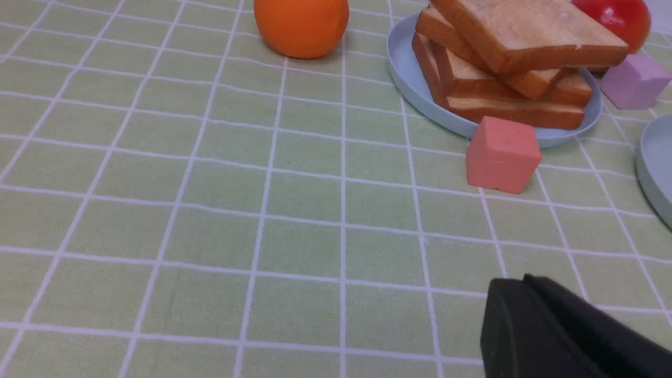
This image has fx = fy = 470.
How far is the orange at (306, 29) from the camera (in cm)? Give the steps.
Real size ≈ 6.9 cm
Endpoints: (259, 29), (345, 29)
Size in the image = 345 − 259 = 86 px
Depth = focal length × real size / size in the image = 470 × 6.9 / 86 = 37.7 cm
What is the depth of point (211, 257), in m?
0.251
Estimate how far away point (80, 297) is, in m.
0.223
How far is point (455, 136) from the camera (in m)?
0.361
